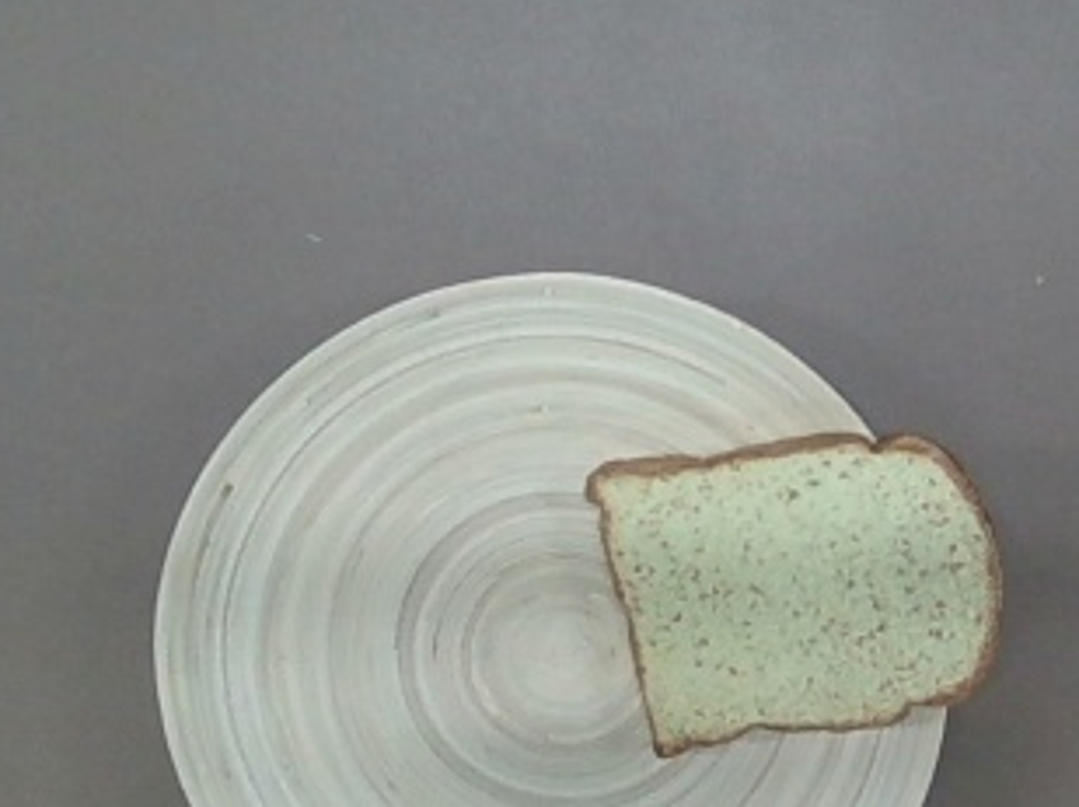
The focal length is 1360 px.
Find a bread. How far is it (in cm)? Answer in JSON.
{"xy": [808, 585], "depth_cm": 49.6}
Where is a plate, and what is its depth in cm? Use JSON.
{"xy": [427, 780], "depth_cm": 54.5}
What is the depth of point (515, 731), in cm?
54.5
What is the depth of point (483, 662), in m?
0.542
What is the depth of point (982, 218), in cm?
51.9
